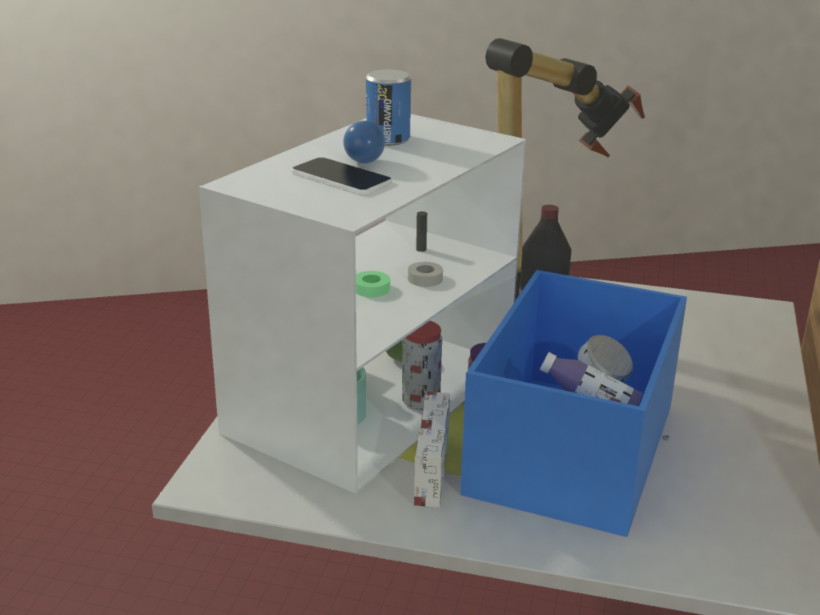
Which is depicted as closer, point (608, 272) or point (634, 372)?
point (634, 372)

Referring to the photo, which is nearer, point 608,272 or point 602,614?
point 602,614

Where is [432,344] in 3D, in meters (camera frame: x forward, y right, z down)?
(1.804, 0.038, 0.063)

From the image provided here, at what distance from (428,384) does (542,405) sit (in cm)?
34.1

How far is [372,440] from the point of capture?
177.9 centimetres

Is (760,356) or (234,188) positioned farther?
(760,356)

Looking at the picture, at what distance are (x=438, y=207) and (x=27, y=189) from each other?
2.335 metres

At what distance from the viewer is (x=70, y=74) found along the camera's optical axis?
12.011 feet

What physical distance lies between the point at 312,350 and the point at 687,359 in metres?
0.814

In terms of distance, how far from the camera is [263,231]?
5.095 feet

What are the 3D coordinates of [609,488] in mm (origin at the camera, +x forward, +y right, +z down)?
(1550, 289, 262)

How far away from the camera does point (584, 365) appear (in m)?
1.609

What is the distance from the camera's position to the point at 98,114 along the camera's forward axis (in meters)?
3.740

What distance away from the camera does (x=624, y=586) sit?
148.6 centimetres

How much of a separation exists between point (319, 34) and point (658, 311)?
230.6 cm

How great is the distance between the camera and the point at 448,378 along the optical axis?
6.423 feet

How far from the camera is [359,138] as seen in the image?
1.653 metres

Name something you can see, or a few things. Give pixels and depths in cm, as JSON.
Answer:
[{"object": "box", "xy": [432, 450], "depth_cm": 160.2}, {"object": "jar", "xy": [421, 364], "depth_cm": 181.4}]
